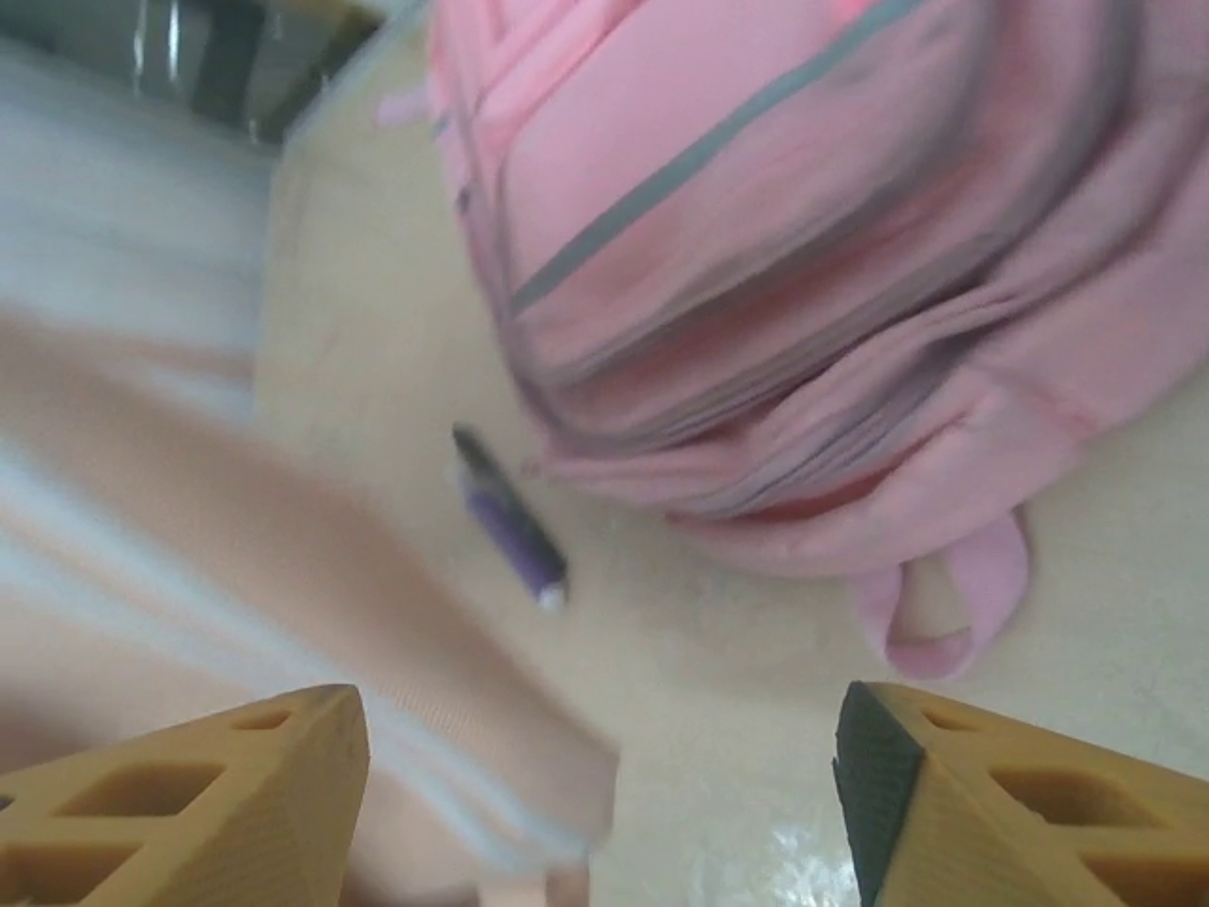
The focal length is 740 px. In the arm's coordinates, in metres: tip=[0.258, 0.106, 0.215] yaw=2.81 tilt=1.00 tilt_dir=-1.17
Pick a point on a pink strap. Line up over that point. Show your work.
Pink strap: at (988, 562)
Spot straight below the gripper: (1071, 659)
Offset right in the picture ≈ -0.021 m
Offset up in the picture ≈ 0.032 m
Picture right, in the arm's axes = (cos(yaw), sin(yaw)) = (cos(2.81), sin(2.81)) = (-0.946, 0.326)
Picture up, in the arm's axes = (-sin(yaw), cos(yaw)) = (-0.326, -0.946)
Move = offset right × picture right + offset up × picture up = -0.021 × (-0.946, 0.326) + 0.032 × (-0.326, -0.946) = (0.009, -0.037) m
Target = tip + move = (0.258, 0.106) + (0.009, -0.037) = (0.267, 0.069) m
Distance to move = √(0.009² + (-0.037)²) = 0.038 m
Already lined up (within 0.02 m)? 0.038 ≥ 0.02, so no
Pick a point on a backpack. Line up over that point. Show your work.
Backpack: at (828, 265)
Spot straight below the gripper: (1071, 659)
Offset right in the picture ≈ -0.035 m
Offset up in the picture ≈ 0.122 m
Picture right, in the arm's axes = (cos(yaw), sin(yaw)) = (cos(2.81), sin(2.81)) = (-0.946, 0.326)
Picture up, in the arm's axes = (-sin(yaw), cos(yaw)) = (-0.326, -0.946)
Move = offset right × picture right + offset up × picture up = -0.035 × (-0.946, 0.326) + 0.122 × (-0.326, -0.946) = (-0.007, -0.127) m
Target = tip + move = (0.258, 0.106) + (-0.007, -0.127) = (0.251, -0.021) m
Distance to move = √((-0.007)² + (-0.127)²) = 0.127 m
Already lined up (within 0.02 m)? 0.127 ≥ 0.02, so no
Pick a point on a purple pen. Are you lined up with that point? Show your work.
Purple pen: at (543, 575)
Spot straight below the gripper: (1071, 659)
Offset right in the picture ≈ -0.250 m
Offset up in the picture ≈ 0.037 m
Picture right, in the arm's axes = (cos(yaw), sin(yaw)) = (cos(2.81), sin(2.81)) = (-0.946, 0.326)
Picture up, in the arm's axes = (-sin(yaw), cos(yaw)) = (-0.326, -0.946)
Move = offset right × picture right + offset up × picture up = -0.250 × (-0.946, 0.326) + 0.037 × (-0.326, -0.946) = (0.224, -0.117) m
Target = tip + move = (0.258, 0.106) + (0.224, -0.117) = (0.482, -0.011) m
Distance to move = √(0.224² + (-0.117)²) = 0.253 m
Lined up (within 0.02 m)? 0.253 ≥ 0.02, so no
